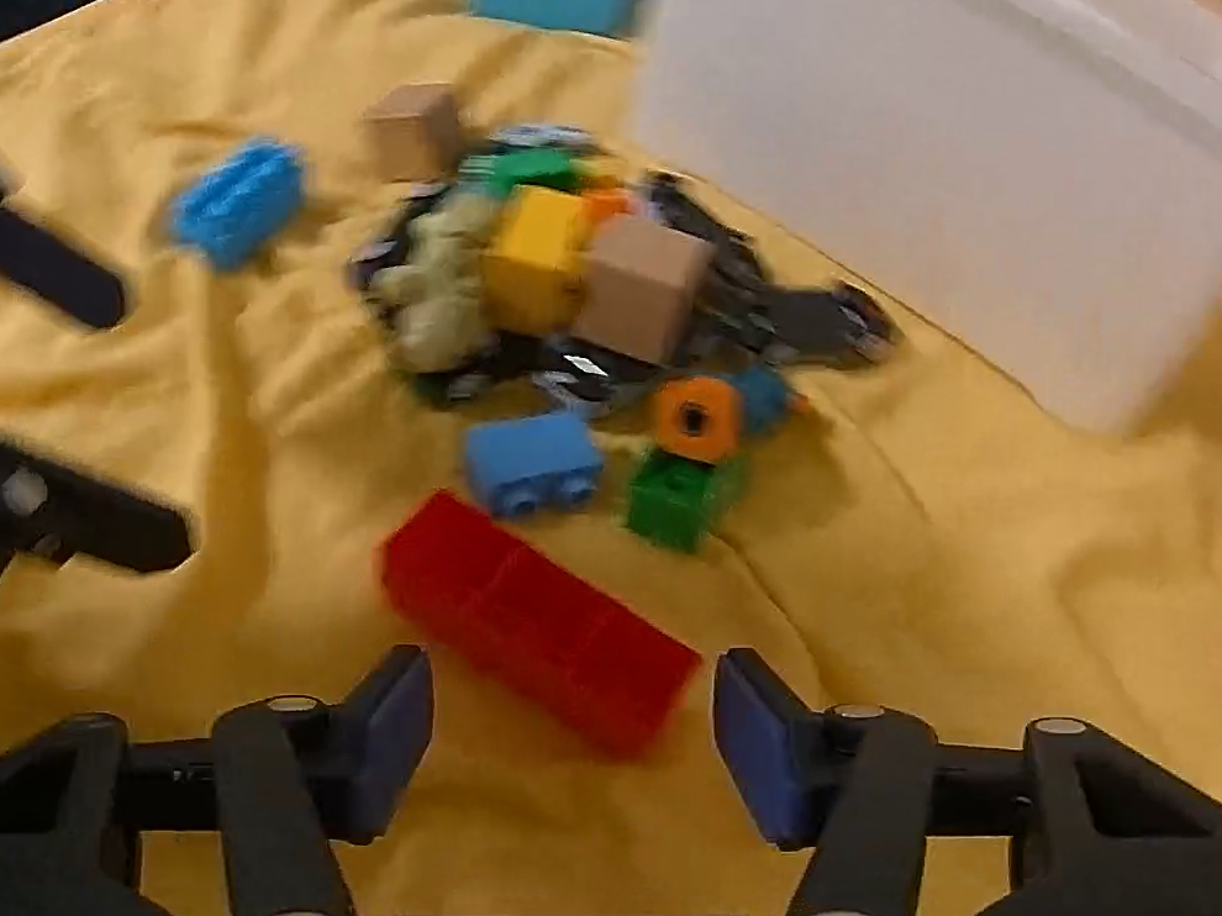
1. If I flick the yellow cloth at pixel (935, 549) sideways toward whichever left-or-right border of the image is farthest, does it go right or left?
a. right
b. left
b
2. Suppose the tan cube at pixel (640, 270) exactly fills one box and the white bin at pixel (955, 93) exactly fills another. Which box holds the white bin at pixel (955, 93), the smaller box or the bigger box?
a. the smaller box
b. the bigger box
b
